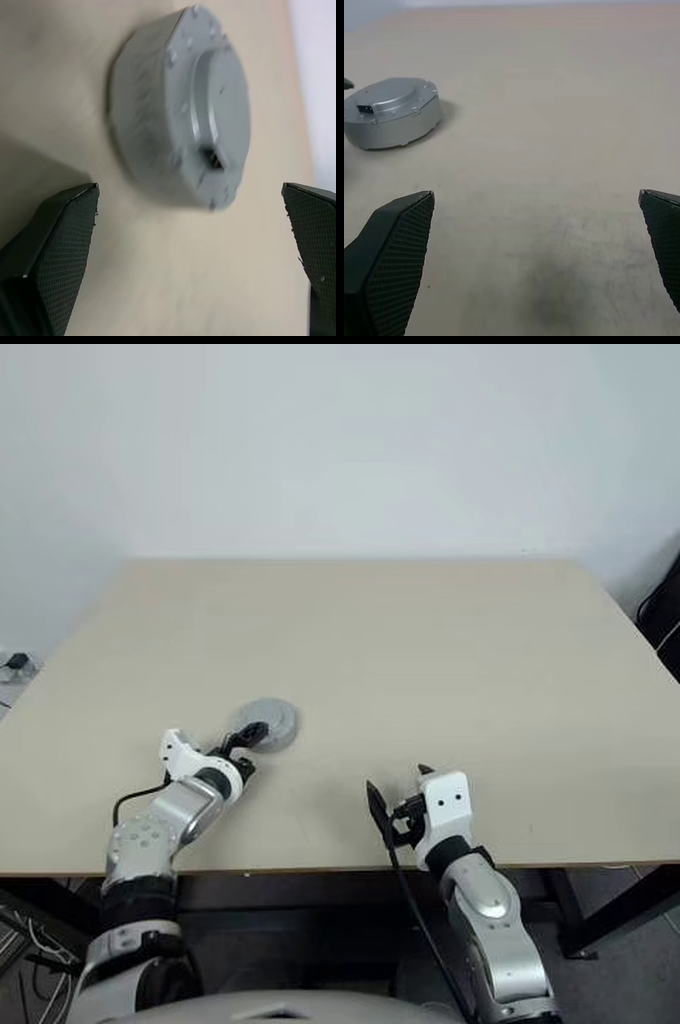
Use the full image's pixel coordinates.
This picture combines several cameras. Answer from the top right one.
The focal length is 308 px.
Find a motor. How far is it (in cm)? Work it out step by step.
Position in the image: (390, 112)
Edge pixels: (344, 132), (438, 94)
Size in pixels = √((438 - 344)² + (132 - 94)²) = 101 px
Physical size ≈ 8.8 cm
Distance = focal length × physical size / size in pixels = 308 × 8.8 / 101 = 26.8 cm
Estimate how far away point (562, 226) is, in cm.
17.9
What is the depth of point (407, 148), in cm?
27.1
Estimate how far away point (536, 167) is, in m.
0.22
